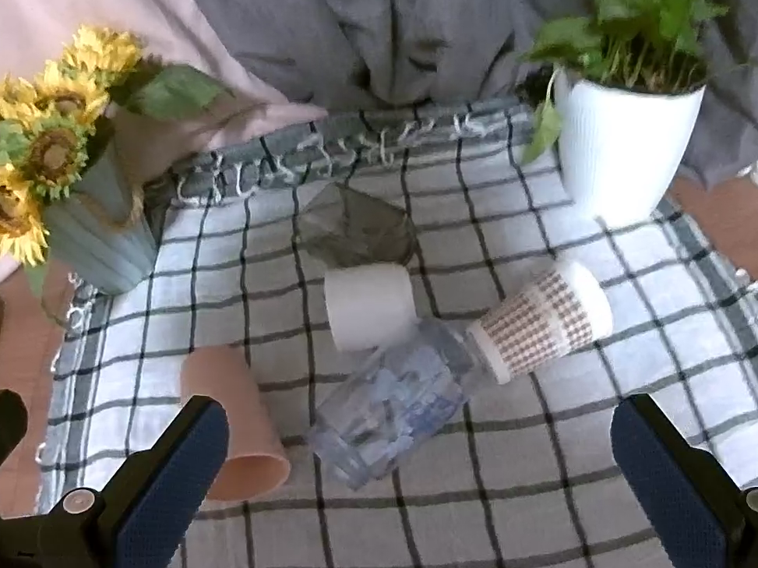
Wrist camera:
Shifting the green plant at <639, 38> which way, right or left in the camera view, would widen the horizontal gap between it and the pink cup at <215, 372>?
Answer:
Right
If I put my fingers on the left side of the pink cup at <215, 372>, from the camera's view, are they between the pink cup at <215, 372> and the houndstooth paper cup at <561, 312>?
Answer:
No
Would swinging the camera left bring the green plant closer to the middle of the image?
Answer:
No
